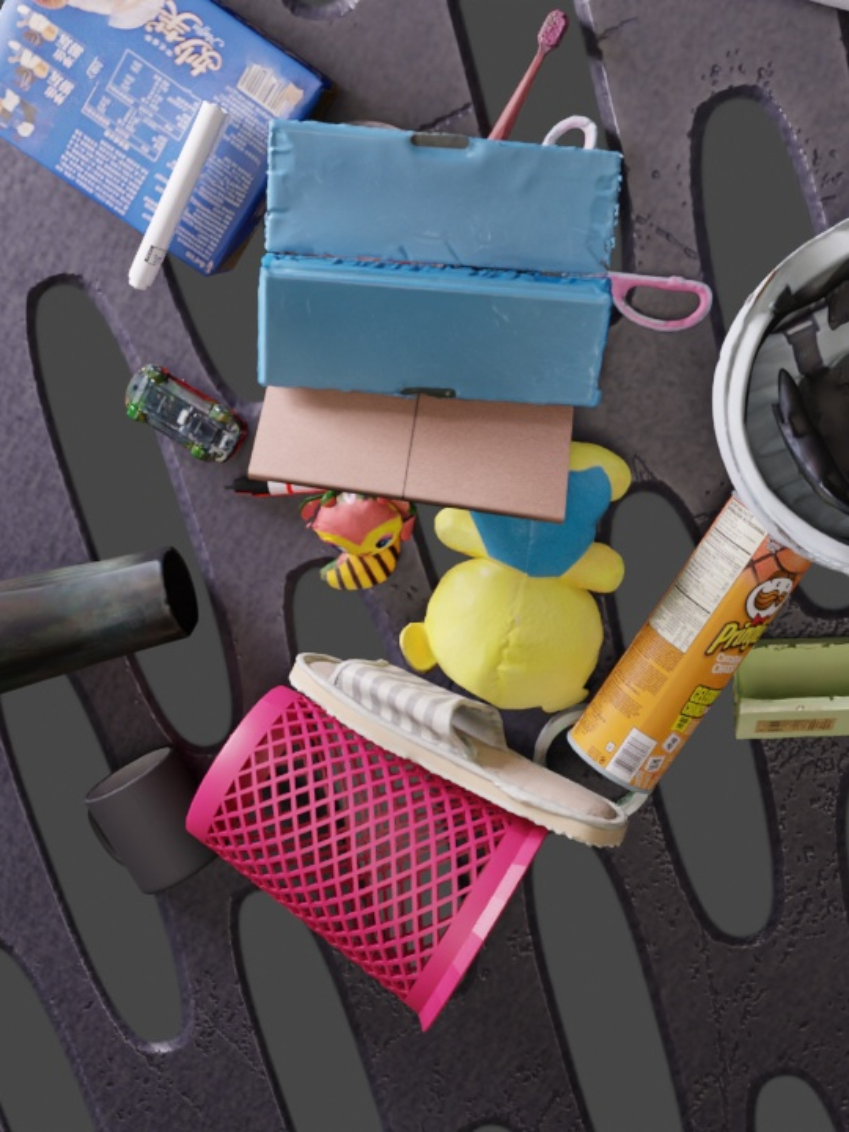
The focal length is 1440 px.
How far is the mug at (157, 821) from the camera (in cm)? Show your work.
Opposite edges: (122, 766), (190, 878)
Real size parallel to the image plane ≈ 10.3 cm
Size in pixels = √((190 - 122)² + (878 - 766)²) = 131 px
Distance = focal length × real size / size in pixels = 1440 × 10.3 / 131 = 113.2 cm
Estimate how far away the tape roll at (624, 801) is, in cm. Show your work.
Opposite edges: (558, 712), (630, 815)
Real size parallel to the image plane ≈ 9.7 cm
Size in pixels = √((630 - 558)² + (815 - 712)²) = 126 px
Distance = focal length × real size / size in pixels = 1440 × 9.7 / 126 = 110.9 cm
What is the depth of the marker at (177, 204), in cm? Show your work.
Opposite edges: (217, 104), (136, 290)
Real size parallel to the image plane ≈ 13.4 cm
Size in pixels = √((217 - 136)² + (290 - 104)²) = 203 px
Distance = focal length × real size / size in pixels = 1440 × 13.4 / 203 = 95.1 cm
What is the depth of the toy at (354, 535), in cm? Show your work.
Opposite edges: (301, 515), (415, 515)
Real size parallel to the image plane ≈ 8.3 cm
Size in pixels = 415 - 301 = 114 px
Distance = focal length × real size / size in pixels = 1440 × 8.3 / 114 = 104.8 cm
